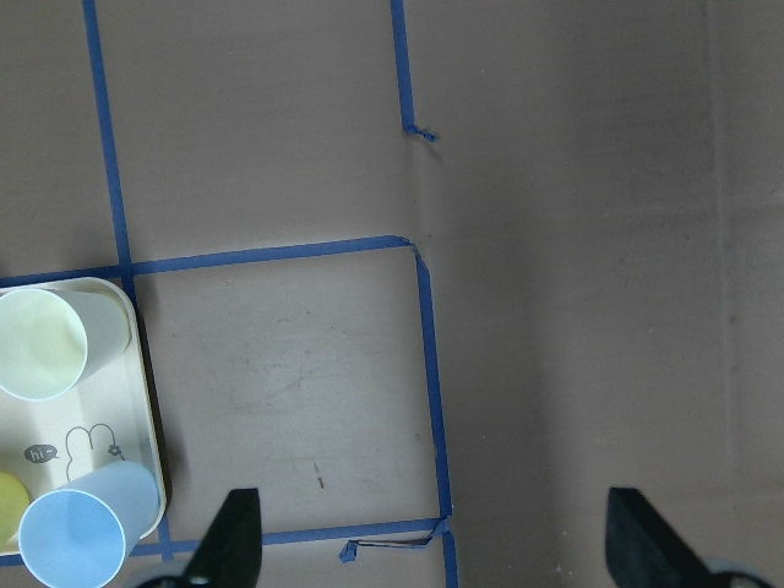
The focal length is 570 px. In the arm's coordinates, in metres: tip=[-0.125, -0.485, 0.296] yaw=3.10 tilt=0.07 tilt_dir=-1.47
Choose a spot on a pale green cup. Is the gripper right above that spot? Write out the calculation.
Pale green cup: at (42, 344)
Spot straight below the gripper: (417, 349)
Error right in the image: about -0.309 m
Error up in the image: about 0.009 m
Image right, in the arm's axes = (cos(yaw), sin(yaw)) = (cos(3.10), sin(3.10)) = (-0.999, 0.042)
Image up, in the arm's axes = (-sin(yaw), cos(yaw)) = (-0.042, -0.999)
Move = error right * image right + error up * image up = -0.309 * (-0.999, 0.042) + 0.009 * (-0.042, -0.999) = (0.308, -0.022) m
New position = tip + move = (-0.125, -0.485) + (0.308, -0.022) = (0.183, -0.507) m
Distance to move = sqrt(0.308^2 + (-0.022)^2) = 0.309 m
Lined up (within 0.02 m)? 0.309 >= 0.02, so no
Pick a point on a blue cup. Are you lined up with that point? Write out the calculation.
Blue cup: at (81, 540)
Spot straight below the gripper: (417, 349)
Error right in the image: about -0.268 m
Error up in the image: about -0.144 m
Image right, in the arm's axes = (cos(yaw), sin(yaw)) = (cos(3.10), sin(3.10)) = (-0.999, 0.042)
Image up, in the arm's axes = (-sin(yaw), cos(yaw)) = (-0.042, -0.999)
Move = error right * image right + error up * image up = -0.268 * (-0.999, 0.042) + (-0.144) * (-0.042, -0.999) = (0.274, 0.133) m
New position = tip + move = (-0.125, -0.485) + (0.274, 0.133) = (0.149, -0.352) m
Distance to move = sqrt(0.274^2 + 0.133^2) = 0.305 m
Lined up (within 0.02 m)? 0.305 >= 0.02, so no
